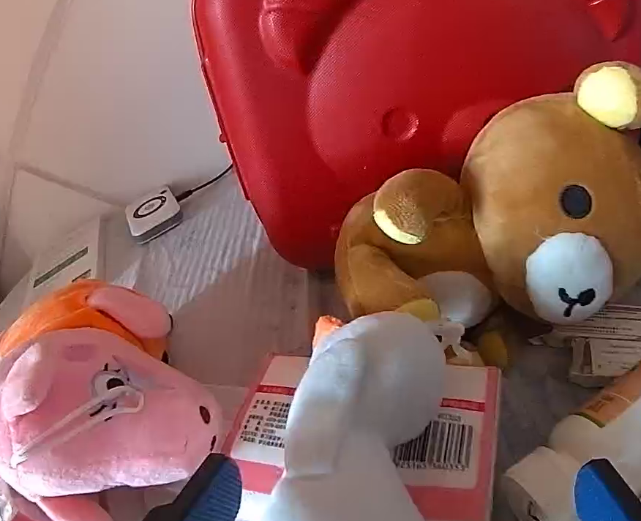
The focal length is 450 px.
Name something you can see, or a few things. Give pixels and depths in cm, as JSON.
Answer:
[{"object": "pink pig plush", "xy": [92, 413], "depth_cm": 14.9}, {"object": "white bottle", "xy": [634, 420], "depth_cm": 13.8}, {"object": "white plush toy", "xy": [355, 500], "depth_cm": 10.7}, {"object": "red bear-face case", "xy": [407, 61], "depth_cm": 21.5}, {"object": "brown bear", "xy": [524, 215], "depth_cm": 17.4}]

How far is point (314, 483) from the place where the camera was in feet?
0.36

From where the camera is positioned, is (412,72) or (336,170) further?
(336,170)

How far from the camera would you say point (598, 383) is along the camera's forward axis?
19.9cm

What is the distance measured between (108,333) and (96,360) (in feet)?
0.10

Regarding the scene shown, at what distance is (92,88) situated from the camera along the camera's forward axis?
441mm

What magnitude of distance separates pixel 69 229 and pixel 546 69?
559 mm

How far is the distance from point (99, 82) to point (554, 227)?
48.2 cm

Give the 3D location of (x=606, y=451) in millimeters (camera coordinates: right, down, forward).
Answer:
(108, 71, 135)

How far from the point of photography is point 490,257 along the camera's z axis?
195mm

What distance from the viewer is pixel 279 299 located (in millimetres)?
325

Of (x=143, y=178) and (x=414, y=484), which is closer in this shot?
(x=414, y=484)

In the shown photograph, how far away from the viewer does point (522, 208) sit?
17.4 centimetres

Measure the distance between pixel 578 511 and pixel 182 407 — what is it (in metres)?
0.15

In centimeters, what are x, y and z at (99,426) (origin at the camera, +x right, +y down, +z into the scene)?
(-8.6, 5.8, 14.8)

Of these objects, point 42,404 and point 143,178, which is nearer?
point 42,404

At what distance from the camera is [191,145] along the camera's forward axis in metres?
0.50

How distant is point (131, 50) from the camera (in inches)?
16.78
